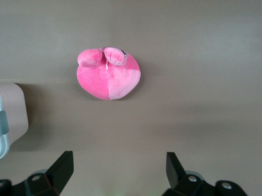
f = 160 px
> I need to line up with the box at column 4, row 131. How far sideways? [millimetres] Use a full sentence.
Laterally, the box at column 4, row 131 lies away from the gripper tips by 332 millimetres to the left.
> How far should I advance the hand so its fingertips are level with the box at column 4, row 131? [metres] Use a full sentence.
The forward offset of the box at column 4, row 131 from the gripper's fingertips along the gripper's pointing direction is 0.260 metres.
